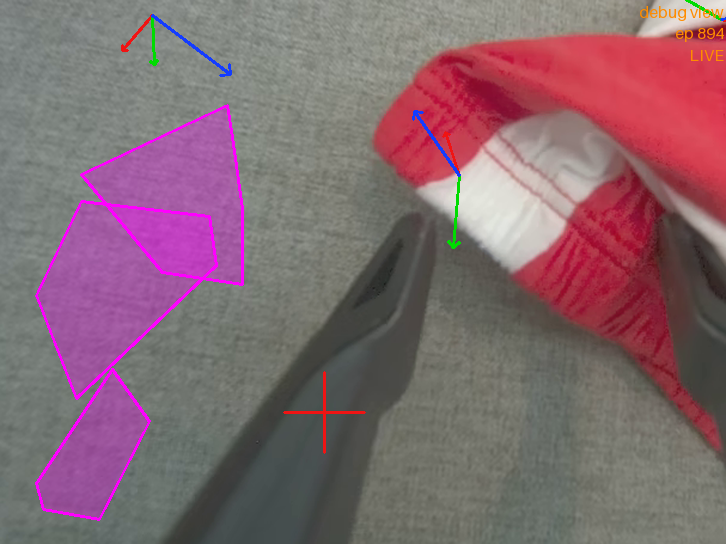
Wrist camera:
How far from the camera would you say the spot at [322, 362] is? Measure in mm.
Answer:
79
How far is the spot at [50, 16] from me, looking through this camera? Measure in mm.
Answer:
145
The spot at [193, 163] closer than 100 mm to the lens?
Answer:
no
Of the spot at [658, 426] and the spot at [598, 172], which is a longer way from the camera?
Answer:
spot at [658, 426]
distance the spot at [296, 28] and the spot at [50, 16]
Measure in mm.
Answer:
53
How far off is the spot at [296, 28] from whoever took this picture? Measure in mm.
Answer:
146
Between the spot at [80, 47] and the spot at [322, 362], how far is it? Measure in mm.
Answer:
106
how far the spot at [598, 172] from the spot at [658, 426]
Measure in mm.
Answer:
71
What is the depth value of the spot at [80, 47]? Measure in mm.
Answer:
144
